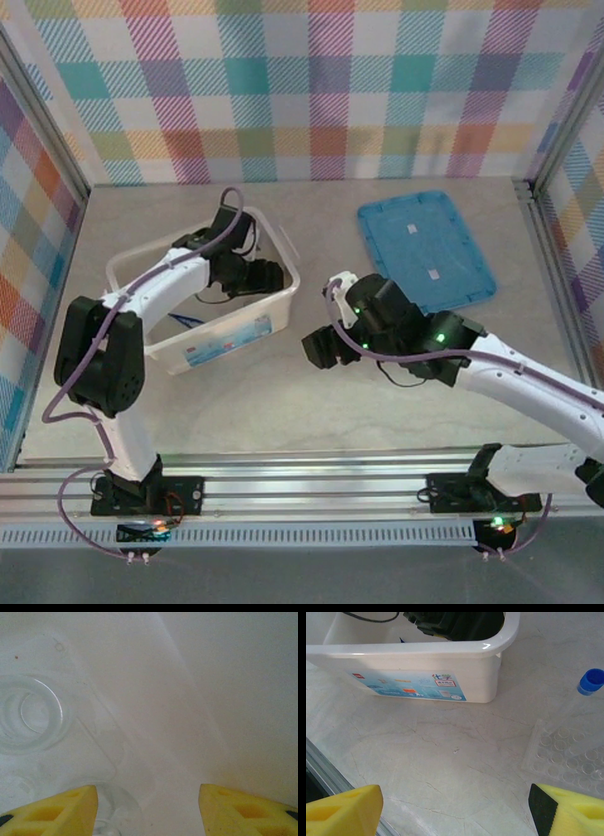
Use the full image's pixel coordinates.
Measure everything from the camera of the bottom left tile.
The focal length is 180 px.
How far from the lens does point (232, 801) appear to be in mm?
70

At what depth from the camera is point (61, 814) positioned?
0.062 m

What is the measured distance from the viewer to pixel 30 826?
0.057 metres

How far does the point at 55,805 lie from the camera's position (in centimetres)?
6.9

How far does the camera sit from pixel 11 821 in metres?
0.059

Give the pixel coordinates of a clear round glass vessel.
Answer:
[30,712]

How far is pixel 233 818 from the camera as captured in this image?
0.194ft

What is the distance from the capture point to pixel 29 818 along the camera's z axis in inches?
2.46

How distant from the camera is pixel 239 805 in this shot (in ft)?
0.226
